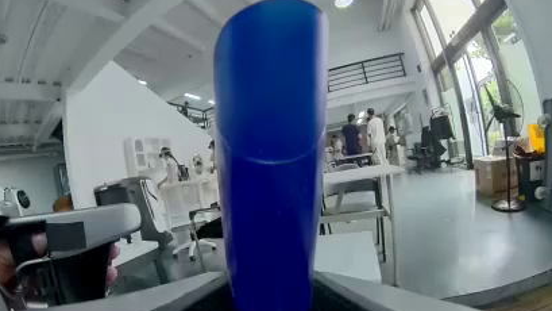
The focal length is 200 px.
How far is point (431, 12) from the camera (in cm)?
313.2
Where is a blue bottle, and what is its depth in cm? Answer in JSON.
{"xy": [270, 49], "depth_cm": 4.8}
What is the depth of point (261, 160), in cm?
5.5
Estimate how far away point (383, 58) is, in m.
5.136
